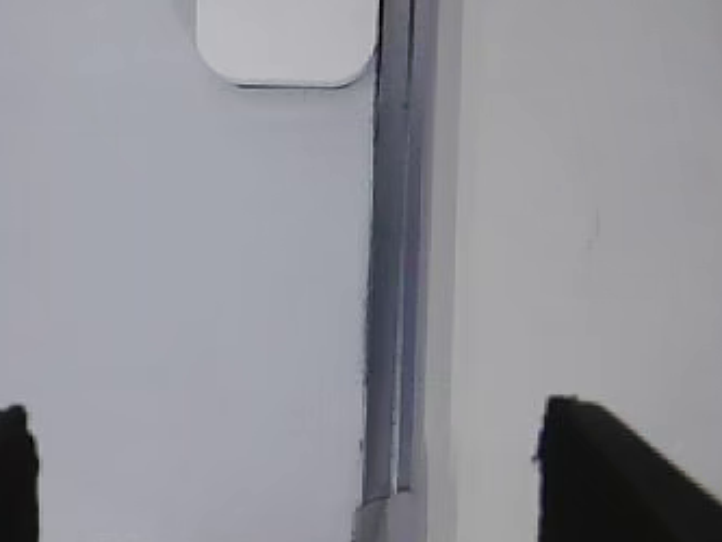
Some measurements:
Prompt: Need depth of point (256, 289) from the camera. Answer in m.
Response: 0.373 meters

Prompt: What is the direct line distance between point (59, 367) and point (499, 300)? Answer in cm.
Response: 15.7 centimeters

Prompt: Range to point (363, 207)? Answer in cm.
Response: 37.6 centimeters

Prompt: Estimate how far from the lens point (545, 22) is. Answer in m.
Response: 0.390 meters

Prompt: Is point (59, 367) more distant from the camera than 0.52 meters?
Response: no

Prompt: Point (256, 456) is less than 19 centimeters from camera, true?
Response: no

